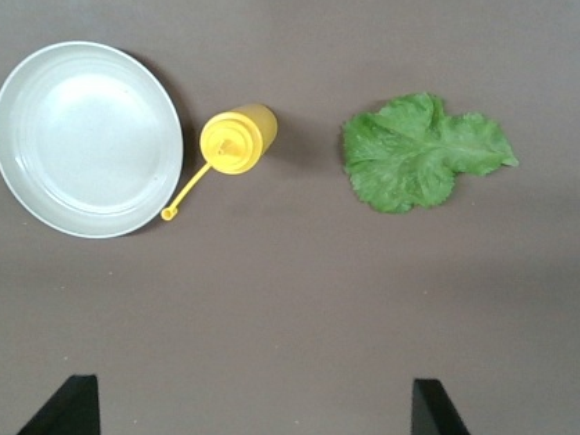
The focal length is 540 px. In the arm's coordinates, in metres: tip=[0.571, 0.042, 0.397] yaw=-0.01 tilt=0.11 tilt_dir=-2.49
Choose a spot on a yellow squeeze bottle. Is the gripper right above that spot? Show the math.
Yellow squeeze bottle: pixel (234, 137)
Where the gripper would land: (315, 183)
Error right in the picture ≈ -0.053 m
Error up in the picture ≈ 0.058 m
Picture right, in the arm's axes = (cos(yaw), sin(yaw)) = (cos(-0.01), sin(-0.01)) = (1.000, -0.010)
Picture up, in the arm's axes = (-sin(yaw), cos(yaw)) = (0.010, 1.000)
Move = error right × picture right + error up × picture up = -0.053 × (1.000, -0.010) + 0.058 × (0.010, 1.000) = (-0.052, 0.059) m
New position = tip + move = (0.571, 0.042) + (-0.052, 0.059) = (0.519, 0.101) m
Distance to move = √((-0.052)² + 0.059²) = 0.079 m
Lined up (within 0.02 m)? 0.079 ≥ 0.02, so no
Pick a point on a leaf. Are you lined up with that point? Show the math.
Leaf: pixel (407, 148)
Where the gripper would land: (315, 183)
Error right in the picture ≈ 0.091 m
Error up in the picture ≈ 0.037 m
Picture right, in the arm's axes = (cos(yaw), sin(yaw)) = (cos(-0.01), sin(-0.01)) = (1.000, -0.010)
Picture up, in the arm's axes = (-sin(yaw), cos(yaw)) = (0.010, 1.000)
Move = error right × picture right + error up × picture up = 0.091 × (1.000, -0.010) + 0.037 × (0.010, 1.000) = (0.091, 0.036) m
New position = tip + move = (0.571, 0.042) + (0.091, 0.036) = (0.662, 0.078) m
Distance to move = √(0.091² + 0.036²) = 0.098 m
Lined up (within 0.02 m)? 0.098 ≥ 0.02, so no
